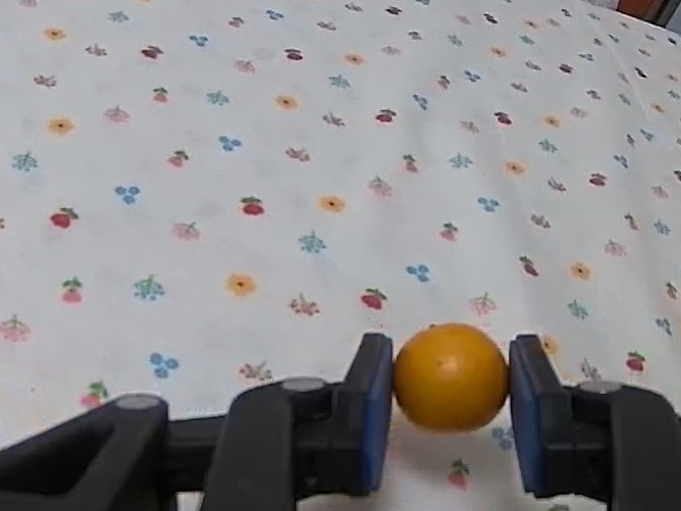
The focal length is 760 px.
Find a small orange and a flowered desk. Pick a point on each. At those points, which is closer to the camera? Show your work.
Small orange: at (450, 375), depth ≈ 14.2 cm
Flowered desk: at (220, 146), depth ≈ 23.2 cm
Compare the depths: 14.2 < 23.2
Closer: small orange
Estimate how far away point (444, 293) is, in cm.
22.3
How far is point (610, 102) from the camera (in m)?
0.35
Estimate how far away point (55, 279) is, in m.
0.17
